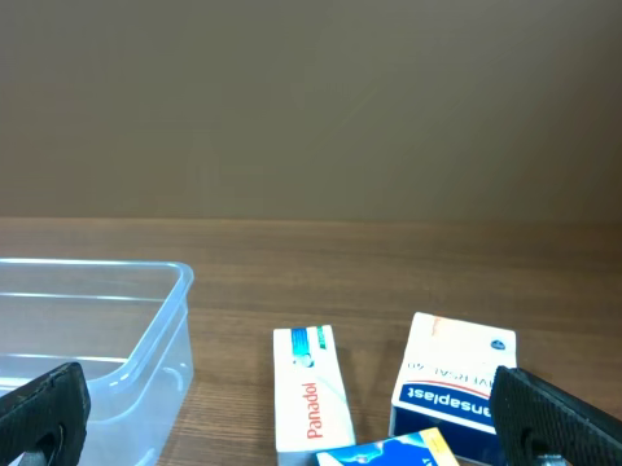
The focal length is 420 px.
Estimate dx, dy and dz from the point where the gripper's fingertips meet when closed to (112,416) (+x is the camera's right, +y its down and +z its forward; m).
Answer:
(-0.105, 0.065, 0.128)

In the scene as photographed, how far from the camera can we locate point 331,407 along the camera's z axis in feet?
0.973

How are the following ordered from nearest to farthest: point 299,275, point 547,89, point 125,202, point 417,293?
point 417,293 < point 299,275 < point 547,89 < point 125,202

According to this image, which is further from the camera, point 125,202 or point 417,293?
point 125,202

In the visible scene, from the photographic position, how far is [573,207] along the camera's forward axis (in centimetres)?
60.5

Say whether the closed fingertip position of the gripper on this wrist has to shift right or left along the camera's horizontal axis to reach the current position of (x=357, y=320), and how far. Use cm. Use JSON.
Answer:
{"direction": "right", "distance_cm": 4.8}

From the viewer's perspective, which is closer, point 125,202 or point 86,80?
point 86,80

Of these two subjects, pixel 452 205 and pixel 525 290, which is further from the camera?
pixel 452 205

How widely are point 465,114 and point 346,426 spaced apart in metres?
0.435

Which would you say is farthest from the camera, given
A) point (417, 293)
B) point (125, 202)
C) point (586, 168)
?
point (125, 202)

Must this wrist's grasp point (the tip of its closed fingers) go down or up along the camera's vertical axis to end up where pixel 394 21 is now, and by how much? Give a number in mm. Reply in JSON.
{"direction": "up", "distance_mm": 293}

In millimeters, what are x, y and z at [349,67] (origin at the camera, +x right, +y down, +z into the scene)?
(49, -212, 540)

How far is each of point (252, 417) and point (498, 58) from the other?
497mm

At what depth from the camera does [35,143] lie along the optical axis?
2.019 feet

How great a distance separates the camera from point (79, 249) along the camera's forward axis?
1.878 feet

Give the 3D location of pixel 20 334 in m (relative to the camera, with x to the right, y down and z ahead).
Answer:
(-0.259, 0.091, 0.366)

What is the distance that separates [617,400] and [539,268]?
0.203 metres

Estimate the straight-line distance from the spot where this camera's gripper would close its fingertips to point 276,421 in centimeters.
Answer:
21.6

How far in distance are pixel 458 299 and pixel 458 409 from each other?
18.5 centimetres

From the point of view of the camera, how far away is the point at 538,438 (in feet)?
0.265

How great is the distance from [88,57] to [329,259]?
0.422 meters

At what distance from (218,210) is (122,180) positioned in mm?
153

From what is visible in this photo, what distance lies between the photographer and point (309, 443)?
27.1cm

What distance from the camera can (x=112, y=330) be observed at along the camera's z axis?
35.2 cm

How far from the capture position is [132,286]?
0.327m

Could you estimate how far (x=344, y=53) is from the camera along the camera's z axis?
53.3 centimetres

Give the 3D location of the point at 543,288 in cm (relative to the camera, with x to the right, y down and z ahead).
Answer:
(25.7, 6.1, 46.9)
